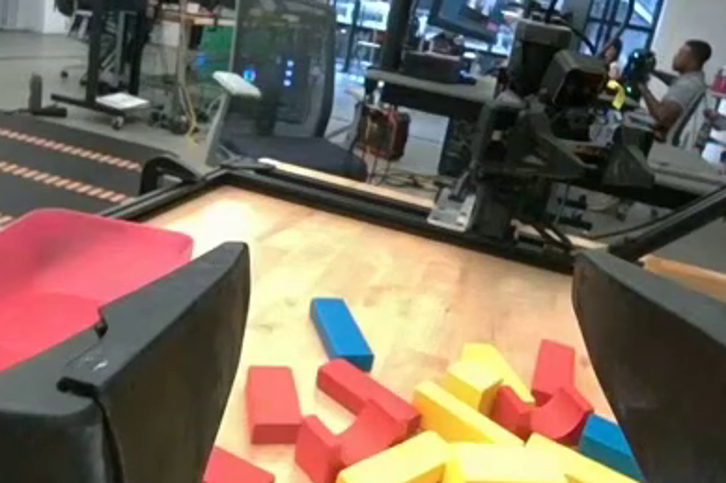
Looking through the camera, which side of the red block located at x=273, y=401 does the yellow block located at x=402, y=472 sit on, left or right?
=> right
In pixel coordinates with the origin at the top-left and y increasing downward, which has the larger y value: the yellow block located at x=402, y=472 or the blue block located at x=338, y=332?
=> the yellow block
